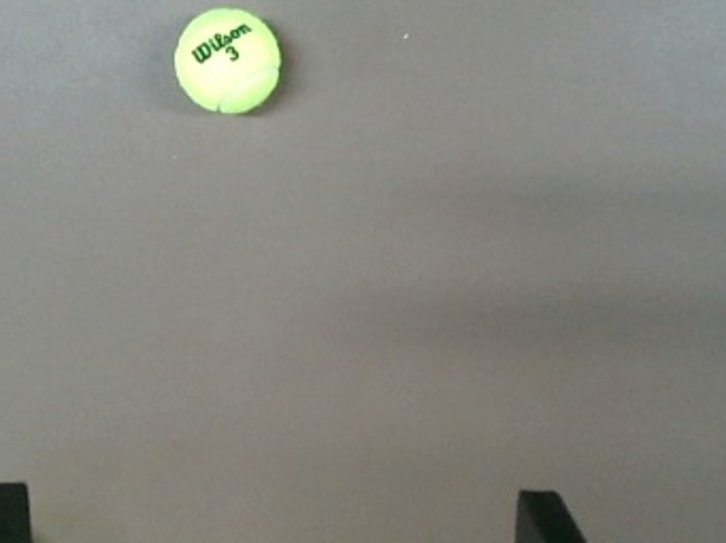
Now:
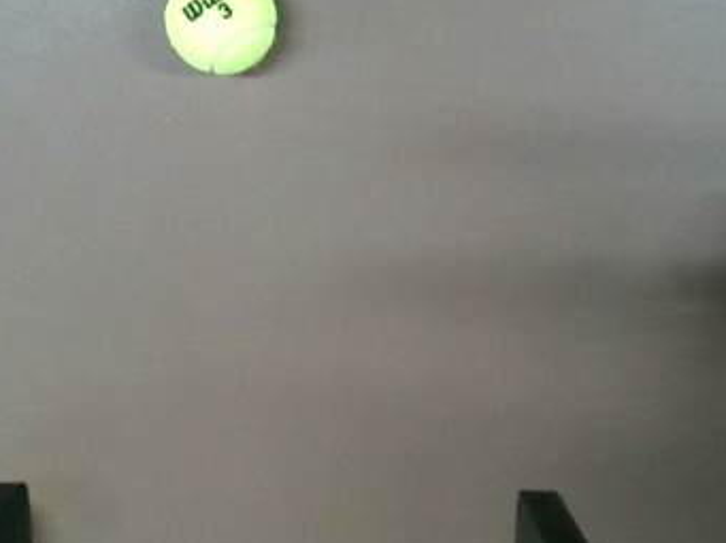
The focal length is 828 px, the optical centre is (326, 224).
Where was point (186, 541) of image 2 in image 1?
out of view
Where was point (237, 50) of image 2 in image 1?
[243, 90]
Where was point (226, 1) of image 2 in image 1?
[233, 44]
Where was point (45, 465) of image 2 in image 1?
[47, 493]
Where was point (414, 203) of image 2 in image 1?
[410, 237]
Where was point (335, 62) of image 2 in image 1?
[335, 103]
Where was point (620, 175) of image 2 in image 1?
[607, 211]
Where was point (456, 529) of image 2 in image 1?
out of view
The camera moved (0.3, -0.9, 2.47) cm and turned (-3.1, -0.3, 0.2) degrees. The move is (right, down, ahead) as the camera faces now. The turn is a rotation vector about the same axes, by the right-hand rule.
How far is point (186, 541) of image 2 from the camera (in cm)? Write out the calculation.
Match in image 1: out of view, so can't triangulate
Estimated depth ≈ 63.7 cm
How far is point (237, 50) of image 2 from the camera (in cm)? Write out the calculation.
Match in image 1: (243, 90)
Lens distortion: small
With the camera's turn undone = (243, 90) rotated by (3.1, 0.3, -0.2) degrees = (246, 44)
Shift in x = 246 − 237 = 9 px, too small to triangulate
Estimated depth ≈ 50.3 cm
